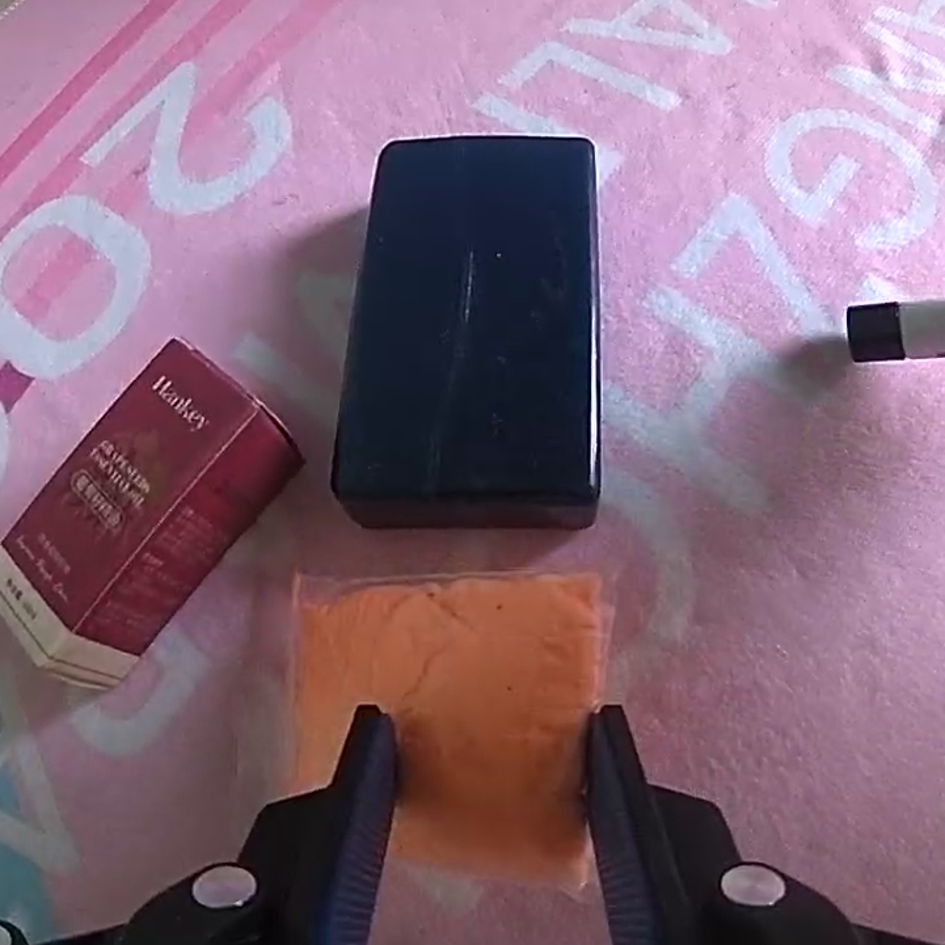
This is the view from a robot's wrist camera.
(1) What's the grasp width for the dark blue case seen at column 475, row 363, in centimeters? Roughly is fine. Tell me briefly.
Solution: Around 5cm across.
(2) When you look at this picture and think about how far things are from the camera, which would you say is nearer, the dark red carton seen at column 147, row 514 or the flat orange packet seen at column 455, row 678? Answer in a sentence.
Solution: The flat orange packet is the nearer one.
